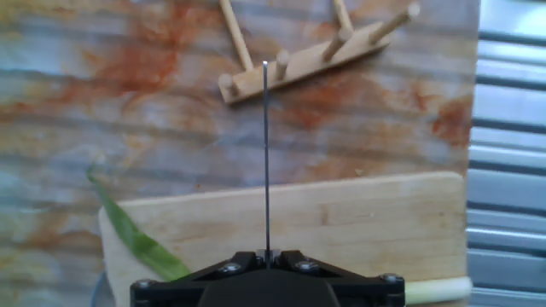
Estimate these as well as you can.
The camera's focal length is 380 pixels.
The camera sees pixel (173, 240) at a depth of 14 inches.
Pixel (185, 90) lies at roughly 14 inches from the camera.
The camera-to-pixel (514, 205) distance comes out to 15 inches.
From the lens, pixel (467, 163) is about 14 inches away.
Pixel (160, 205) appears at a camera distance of 14 inches.
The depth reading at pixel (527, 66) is 14 inches.
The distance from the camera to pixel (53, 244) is 14 inches.
